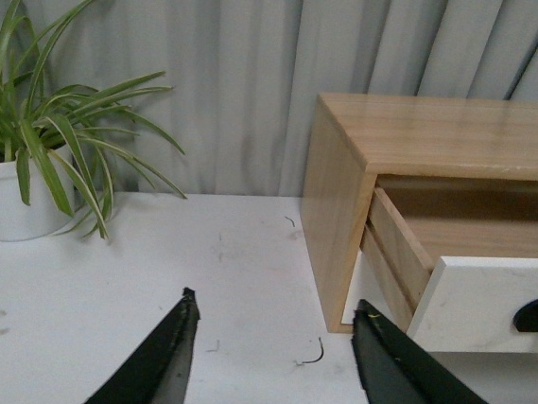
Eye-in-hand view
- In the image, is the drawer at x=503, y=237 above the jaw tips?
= yes
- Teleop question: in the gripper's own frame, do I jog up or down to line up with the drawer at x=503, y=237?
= down
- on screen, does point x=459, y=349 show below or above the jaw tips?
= below
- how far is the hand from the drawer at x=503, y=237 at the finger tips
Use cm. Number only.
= 38.6
